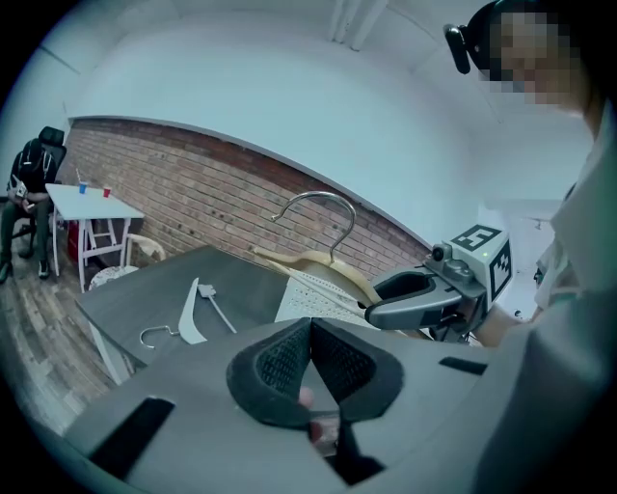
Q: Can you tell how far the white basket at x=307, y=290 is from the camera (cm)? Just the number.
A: 39.8
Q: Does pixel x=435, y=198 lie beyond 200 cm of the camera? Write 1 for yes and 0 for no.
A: 0
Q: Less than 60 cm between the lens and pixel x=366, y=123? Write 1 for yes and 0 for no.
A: 0
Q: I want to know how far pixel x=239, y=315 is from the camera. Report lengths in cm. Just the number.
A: 42.1
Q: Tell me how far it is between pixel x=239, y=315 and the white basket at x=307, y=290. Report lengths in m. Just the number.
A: 0.242
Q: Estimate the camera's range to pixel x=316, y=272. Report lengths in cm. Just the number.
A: 13.4
